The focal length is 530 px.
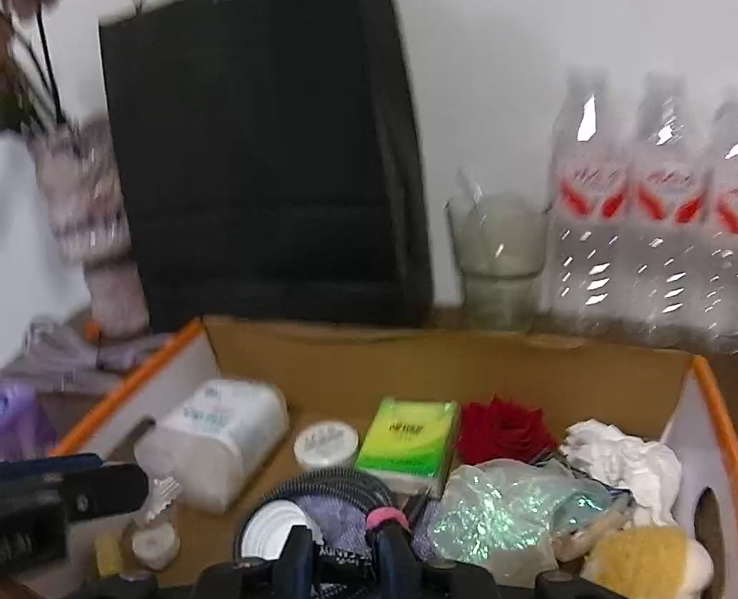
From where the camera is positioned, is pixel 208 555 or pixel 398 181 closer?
pixel 208 555

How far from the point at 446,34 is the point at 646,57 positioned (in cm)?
16.6

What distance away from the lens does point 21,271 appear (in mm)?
749

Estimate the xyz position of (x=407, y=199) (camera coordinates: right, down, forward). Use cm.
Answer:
(3.0, -8.0, 41.5)

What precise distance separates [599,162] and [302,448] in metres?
0.302

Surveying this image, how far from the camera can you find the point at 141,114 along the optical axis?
411 mm

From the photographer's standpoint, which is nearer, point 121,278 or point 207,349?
point 207,349

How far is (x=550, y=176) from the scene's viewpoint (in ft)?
1.375

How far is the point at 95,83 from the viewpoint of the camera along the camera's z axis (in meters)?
0.541

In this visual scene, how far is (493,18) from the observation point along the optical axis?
39.2 centimetres

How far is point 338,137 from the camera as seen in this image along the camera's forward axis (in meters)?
0.369

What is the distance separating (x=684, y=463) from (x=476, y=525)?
137 mm

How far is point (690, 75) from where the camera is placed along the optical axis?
0.350 meters

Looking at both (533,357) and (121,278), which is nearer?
(533,357)

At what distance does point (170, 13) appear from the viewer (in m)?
0.375

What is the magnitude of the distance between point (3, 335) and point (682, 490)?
107.2cm

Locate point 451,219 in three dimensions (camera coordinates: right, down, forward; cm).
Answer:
(6.9, -6.9, 44.5)

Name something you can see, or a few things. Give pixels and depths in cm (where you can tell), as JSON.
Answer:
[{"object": "red flower", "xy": [503, 428], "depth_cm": 28.3}, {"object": "braided black cable", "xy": [343, 559]}, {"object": "black bag", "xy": [265, 142], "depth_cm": 39.1}, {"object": "white pack", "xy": [219, 438], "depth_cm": 28.4}, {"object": "green tissue pack", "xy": [406, 438], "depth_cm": 29.9}, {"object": "glass", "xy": [499, 256]}]
